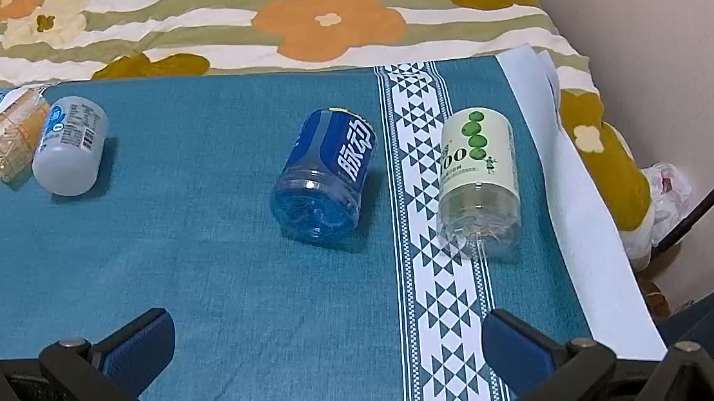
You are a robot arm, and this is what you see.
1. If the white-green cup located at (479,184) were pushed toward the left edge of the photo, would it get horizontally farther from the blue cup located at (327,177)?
No.
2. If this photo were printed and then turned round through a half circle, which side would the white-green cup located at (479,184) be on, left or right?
Left.
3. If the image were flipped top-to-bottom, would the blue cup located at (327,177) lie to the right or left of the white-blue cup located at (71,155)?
Right.
